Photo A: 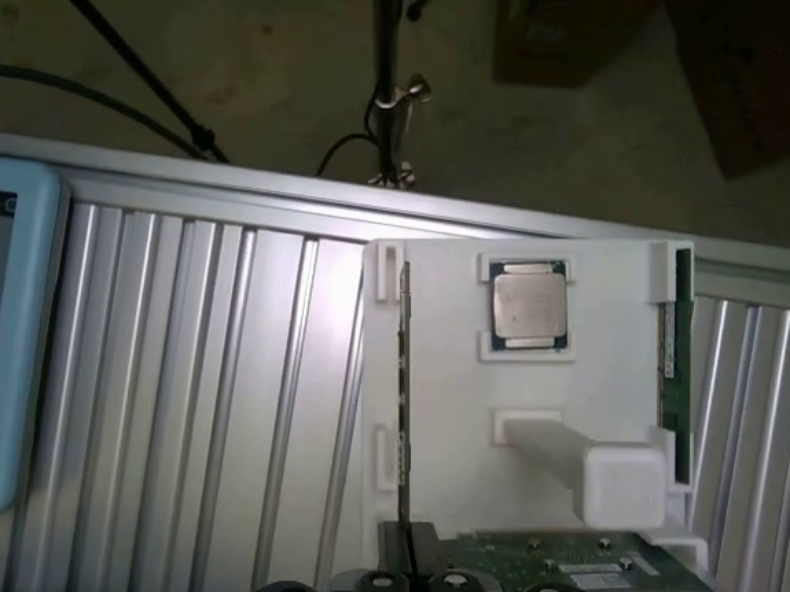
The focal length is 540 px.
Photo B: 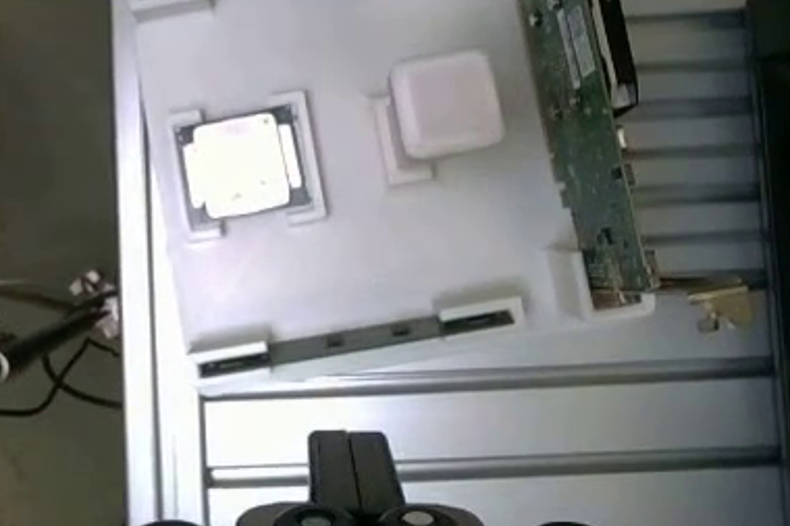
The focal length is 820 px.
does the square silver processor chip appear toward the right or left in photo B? left
